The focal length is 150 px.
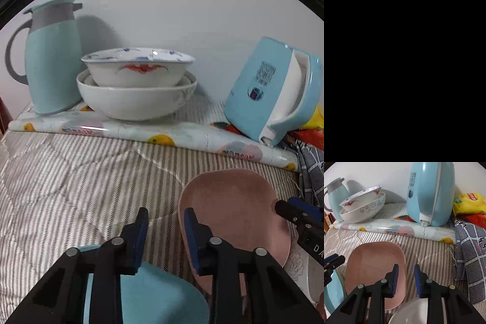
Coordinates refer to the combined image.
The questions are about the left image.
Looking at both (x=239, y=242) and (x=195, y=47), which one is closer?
(x=239, y=242)

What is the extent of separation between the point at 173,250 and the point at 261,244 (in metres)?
0.12

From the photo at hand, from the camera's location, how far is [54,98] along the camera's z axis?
8.65 inches

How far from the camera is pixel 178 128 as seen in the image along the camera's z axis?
0.21 metres

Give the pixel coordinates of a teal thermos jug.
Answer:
(51,62)

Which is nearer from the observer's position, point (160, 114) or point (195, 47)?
point (160, 114)

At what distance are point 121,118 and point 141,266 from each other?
17.8 cm

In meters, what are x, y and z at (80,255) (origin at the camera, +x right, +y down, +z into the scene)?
(-0.046, 0.051, 0.065)

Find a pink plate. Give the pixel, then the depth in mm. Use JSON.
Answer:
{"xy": [231, 204], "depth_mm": 172}

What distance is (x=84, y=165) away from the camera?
0.610 ft

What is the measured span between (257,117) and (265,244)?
0.659 feet

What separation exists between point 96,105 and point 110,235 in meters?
0.16

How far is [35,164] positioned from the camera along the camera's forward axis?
0.18 meters

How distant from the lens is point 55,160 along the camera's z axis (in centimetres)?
18.6

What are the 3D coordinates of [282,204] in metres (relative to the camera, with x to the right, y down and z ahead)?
(0.142, 0.047, 0.134)

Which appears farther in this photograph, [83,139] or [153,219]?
[83,139]

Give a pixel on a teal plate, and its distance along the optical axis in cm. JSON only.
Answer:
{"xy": [158, 294], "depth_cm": 8.8}

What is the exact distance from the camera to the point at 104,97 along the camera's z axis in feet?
0.54

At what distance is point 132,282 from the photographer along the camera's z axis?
9.2 cm

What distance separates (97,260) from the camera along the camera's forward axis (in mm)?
59
